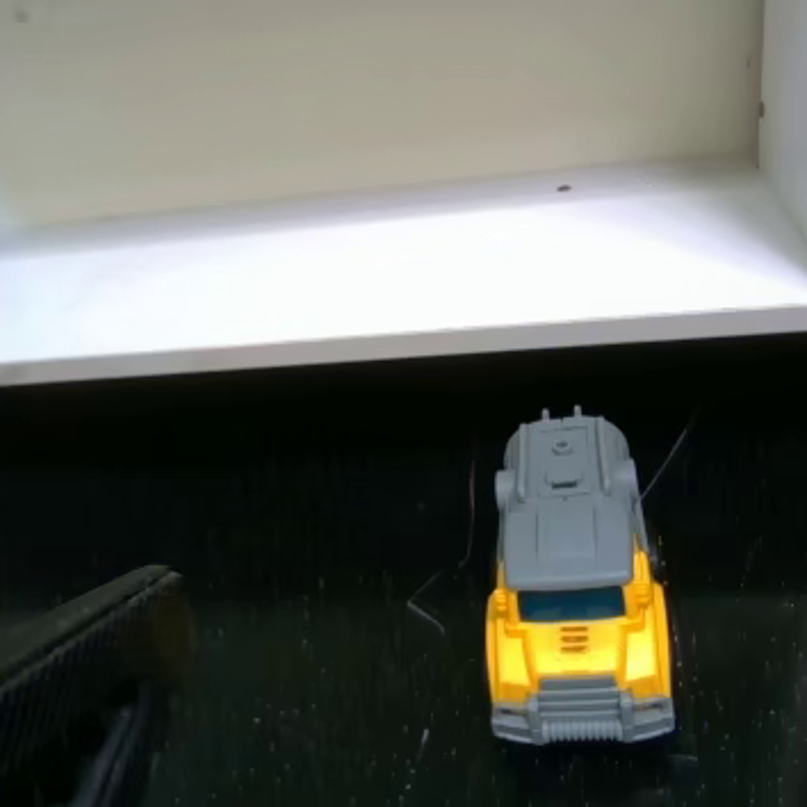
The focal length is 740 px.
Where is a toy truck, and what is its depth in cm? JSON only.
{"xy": [575, 602], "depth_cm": 22.0}
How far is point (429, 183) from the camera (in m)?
0.47
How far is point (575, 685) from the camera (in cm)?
21.6
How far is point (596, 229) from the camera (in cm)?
37.3
